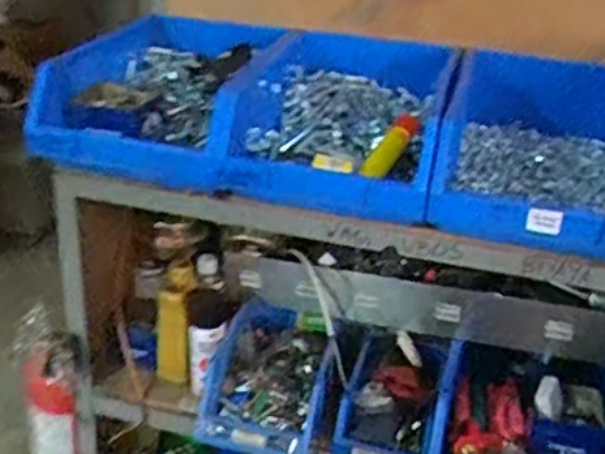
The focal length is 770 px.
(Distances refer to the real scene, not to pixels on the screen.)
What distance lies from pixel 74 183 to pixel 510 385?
835 mm

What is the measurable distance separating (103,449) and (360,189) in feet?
2.726

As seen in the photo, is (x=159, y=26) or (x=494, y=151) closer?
(x=494, y=151)

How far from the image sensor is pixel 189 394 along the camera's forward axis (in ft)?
4.672

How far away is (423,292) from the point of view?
132.5cm

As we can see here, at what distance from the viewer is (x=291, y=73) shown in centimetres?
135.3

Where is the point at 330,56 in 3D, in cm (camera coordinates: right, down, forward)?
(5.1, -31.0, 141.0)

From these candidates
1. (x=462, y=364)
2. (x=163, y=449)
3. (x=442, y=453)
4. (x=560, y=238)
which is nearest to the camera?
(x=560, y=238)

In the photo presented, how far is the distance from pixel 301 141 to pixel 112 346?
0.543 metres

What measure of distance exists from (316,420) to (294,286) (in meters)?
0.259

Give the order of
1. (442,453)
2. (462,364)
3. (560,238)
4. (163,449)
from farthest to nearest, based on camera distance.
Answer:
(163,449) → (462,364) → (442,453) → (560,238)

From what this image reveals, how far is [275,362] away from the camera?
4.781 feet

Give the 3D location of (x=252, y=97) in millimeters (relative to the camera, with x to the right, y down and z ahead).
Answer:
(-80, -206, 1223)

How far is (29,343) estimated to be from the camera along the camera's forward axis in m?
1.510

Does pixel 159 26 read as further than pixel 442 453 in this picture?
Yes

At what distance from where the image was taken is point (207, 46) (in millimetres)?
1371

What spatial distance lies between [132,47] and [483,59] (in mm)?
638

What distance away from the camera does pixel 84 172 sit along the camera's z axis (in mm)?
1248

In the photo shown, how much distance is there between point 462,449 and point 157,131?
689 mm

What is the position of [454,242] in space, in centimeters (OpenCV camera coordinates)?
(21.2, 2.1, 108.7)

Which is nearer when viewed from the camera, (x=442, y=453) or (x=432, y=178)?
(x=432, y=178)

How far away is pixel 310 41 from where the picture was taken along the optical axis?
1.412m

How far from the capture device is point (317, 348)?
56.50 inches
